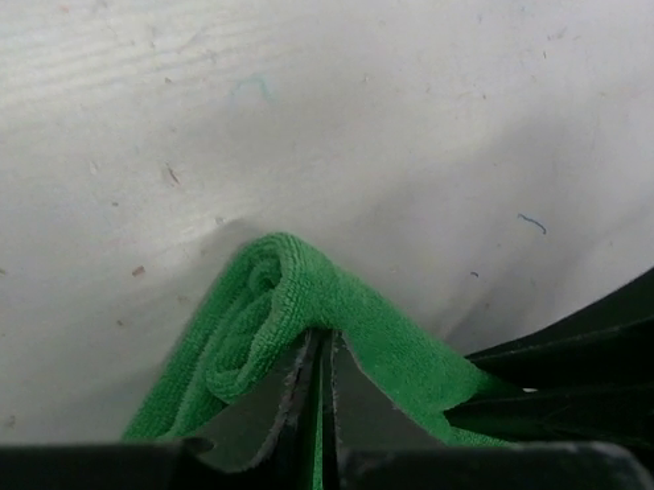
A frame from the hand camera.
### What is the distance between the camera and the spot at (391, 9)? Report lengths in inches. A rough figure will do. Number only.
7

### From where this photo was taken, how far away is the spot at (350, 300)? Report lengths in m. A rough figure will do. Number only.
0.15

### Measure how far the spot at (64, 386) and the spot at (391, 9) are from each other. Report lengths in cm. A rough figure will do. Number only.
16

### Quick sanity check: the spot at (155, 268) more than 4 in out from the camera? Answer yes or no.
Yes

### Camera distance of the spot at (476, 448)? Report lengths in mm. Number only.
33

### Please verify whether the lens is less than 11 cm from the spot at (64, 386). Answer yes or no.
No

